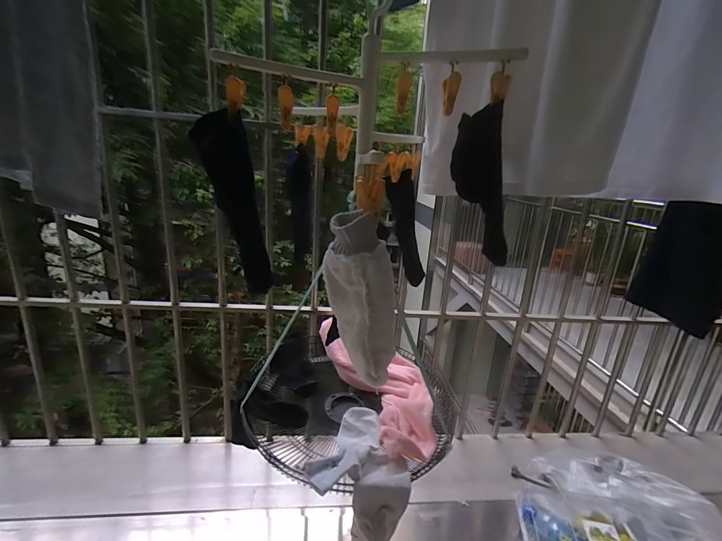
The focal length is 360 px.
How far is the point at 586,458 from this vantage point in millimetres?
972

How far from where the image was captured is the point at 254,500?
86.0 cm

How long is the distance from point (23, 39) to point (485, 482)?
127.8 cm

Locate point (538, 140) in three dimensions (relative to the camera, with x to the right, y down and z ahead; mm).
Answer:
(262, -193, 529)

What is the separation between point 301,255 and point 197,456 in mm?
654

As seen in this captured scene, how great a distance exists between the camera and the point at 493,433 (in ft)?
3.657

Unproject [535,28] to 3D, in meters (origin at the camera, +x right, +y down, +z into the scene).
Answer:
(0.254, -0.354, 0.521)

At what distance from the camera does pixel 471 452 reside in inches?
41.64

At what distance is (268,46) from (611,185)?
0.749 m

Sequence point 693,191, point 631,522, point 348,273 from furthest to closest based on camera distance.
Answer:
point 631,522 > point 693,191 > point 348,273

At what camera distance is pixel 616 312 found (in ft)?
3.290

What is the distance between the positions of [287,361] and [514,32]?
73.3cm

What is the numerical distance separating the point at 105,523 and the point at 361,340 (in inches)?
34.44

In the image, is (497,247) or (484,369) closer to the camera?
(497,247)

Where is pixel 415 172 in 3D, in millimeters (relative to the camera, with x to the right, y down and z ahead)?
(112, -202, 736)

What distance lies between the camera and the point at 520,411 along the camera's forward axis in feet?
3.714

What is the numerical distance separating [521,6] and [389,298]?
1.602 feet

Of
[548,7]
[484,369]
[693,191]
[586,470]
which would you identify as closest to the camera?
[548,7]

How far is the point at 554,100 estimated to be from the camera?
0.500m

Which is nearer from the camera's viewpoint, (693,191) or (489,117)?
(489,117)

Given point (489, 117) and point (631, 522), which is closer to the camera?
point (489, 117)

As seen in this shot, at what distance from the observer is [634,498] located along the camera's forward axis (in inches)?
33.47

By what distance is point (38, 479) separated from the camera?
0.879 metres
